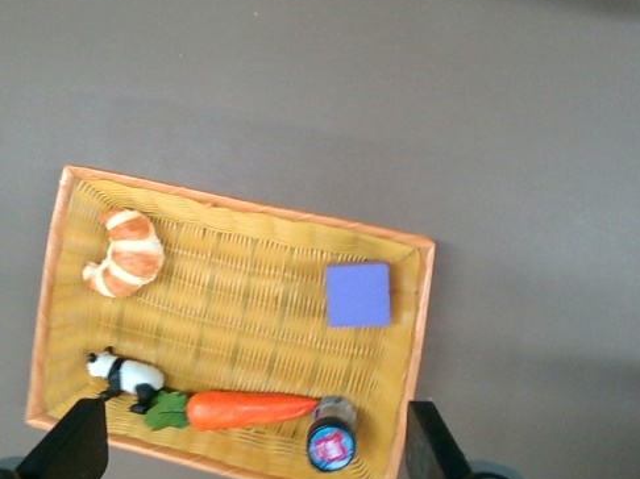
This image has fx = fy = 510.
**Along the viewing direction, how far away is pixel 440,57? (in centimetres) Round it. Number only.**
57

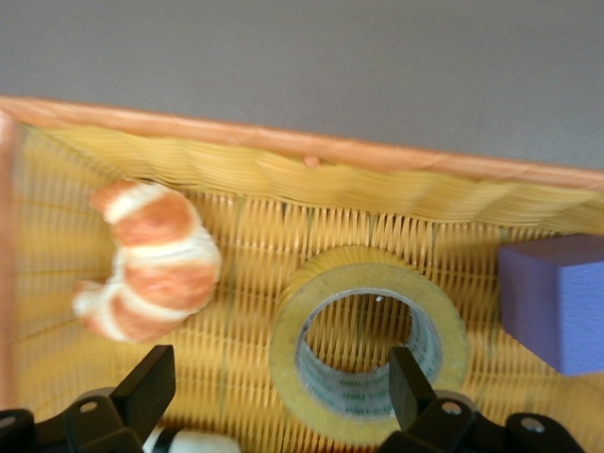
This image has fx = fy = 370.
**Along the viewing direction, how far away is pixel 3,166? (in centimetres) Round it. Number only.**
18

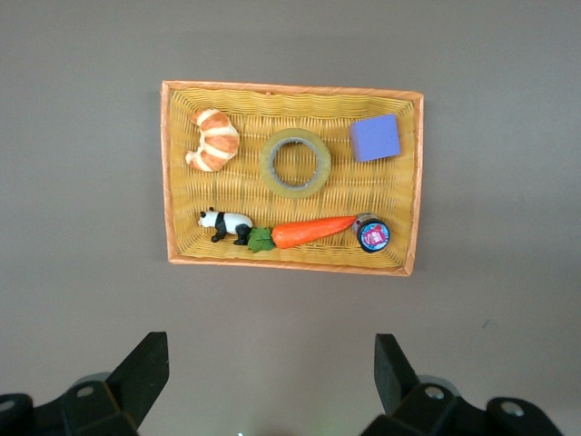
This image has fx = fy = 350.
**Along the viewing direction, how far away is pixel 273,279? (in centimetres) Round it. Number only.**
63

